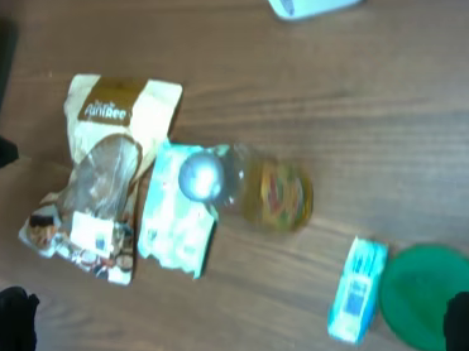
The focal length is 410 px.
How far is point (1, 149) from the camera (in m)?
0.357
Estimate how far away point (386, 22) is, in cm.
37.9
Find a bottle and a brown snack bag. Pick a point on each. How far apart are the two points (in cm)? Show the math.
Bottle: at (249, 186), depth ≈ 27.0 cm
Brown snack bag: at (120, 110), depth ≈ 45.3 cm
Difference in the image plane ≈ 16.0 cm
Depth difference = 45.3 - 27.0 = 18.3 cm
Straight-line distance = √(difference in the image plane² + depth difference²) = √(16.0² + 18.3²) = 24.3 cm
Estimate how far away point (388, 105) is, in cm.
36.5
